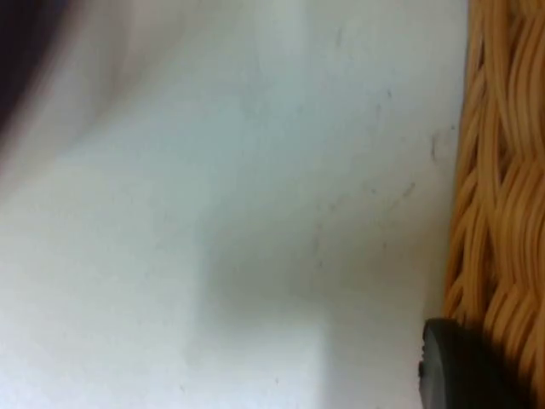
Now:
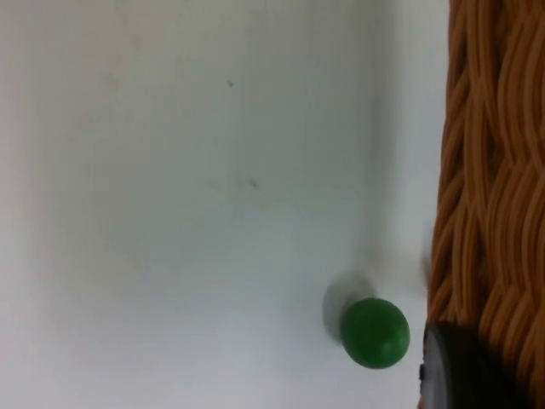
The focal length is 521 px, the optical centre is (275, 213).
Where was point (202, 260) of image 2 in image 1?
out of view
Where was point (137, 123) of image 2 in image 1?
out of view
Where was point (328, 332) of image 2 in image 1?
out of view
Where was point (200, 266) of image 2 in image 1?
out of view
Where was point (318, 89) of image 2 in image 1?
out of view
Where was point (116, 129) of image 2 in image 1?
out of view
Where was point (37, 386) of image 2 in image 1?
out of view
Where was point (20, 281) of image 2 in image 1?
out of view
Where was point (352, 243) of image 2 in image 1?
out of view
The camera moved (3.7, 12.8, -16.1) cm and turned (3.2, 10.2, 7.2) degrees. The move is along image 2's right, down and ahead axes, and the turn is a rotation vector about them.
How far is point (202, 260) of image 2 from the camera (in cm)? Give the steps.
Match in image 1: out of view, so can't triangulate
Depth by eye ≈ 29.9 cm
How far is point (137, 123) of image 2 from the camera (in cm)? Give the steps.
Match in image 1: out of view, so can't triangulate
Depth by eye ≈ 27.6 cm
